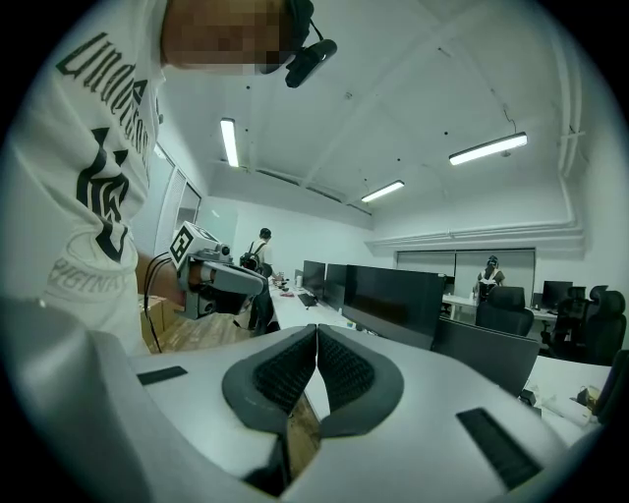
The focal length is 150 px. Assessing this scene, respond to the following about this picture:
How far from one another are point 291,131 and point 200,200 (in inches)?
97.27

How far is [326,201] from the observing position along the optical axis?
4344mm

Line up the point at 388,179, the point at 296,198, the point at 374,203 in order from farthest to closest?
the point at 374,203 > the point at 296,198 > the point at 388,179

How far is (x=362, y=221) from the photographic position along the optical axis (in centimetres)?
484.9

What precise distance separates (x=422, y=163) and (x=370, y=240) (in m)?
2.90

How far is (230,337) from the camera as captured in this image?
1.71 m

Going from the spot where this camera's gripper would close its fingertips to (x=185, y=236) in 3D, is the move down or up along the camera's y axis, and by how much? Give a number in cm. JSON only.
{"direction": "up", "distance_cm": 8.0}

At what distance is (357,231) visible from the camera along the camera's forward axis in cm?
470.4

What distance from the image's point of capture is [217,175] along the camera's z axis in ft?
10.20

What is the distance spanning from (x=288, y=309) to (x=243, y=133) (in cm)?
339.5

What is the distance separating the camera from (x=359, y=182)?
367.0cm

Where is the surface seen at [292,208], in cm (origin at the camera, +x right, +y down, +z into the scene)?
(-66.4, -110.9, 387.7)

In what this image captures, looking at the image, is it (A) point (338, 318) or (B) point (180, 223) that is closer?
(A) point (338, 318)

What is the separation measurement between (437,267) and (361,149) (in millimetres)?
3213

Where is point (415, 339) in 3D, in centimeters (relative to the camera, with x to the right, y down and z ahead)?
(41.8, 38.2, 51.0)

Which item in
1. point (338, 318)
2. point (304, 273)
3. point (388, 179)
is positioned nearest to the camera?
point (338, 318)

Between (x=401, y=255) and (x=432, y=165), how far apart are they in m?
2.60

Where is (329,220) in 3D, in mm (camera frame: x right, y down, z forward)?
(371, -869, 4314)

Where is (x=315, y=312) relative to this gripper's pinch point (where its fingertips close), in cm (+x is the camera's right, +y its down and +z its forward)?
(-0.3, 51.0, 116.3)

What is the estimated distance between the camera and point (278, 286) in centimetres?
205.5

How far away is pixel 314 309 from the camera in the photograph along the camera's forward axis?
134.3cm

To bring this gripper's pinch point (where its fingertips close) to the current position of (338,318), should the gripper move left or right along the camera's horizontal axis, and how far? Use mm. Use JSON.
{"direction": "right", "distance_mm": 185}

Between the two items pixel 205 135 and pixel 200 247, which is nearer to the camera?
pixel 200 247

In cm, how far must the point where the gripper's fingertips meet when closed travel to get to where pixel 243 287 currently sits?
17.6

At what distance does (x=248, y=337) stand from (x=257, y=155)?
12.565 feet

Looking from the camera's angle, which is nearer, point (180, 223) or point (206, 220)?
point (180, 223)

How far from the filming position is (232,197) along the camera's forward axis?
3.26 metres
